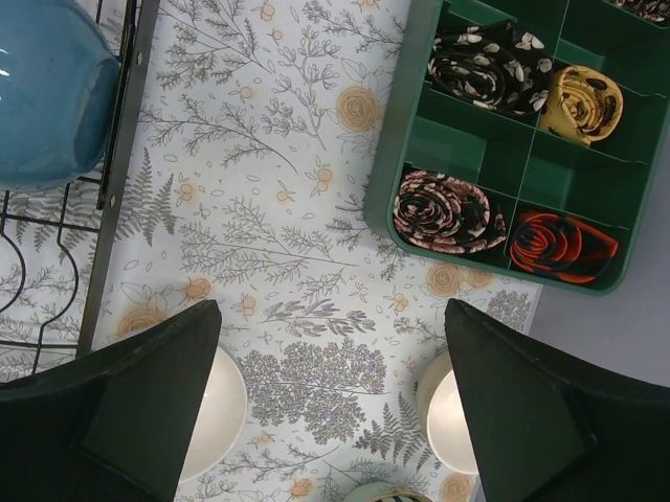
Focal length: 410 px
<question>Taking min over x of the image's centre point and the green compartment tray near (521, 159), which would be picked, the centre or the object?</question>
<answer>the centre</answer>
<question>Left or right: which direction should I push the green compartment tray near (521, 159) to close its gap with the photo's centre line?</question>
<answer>left</answer>
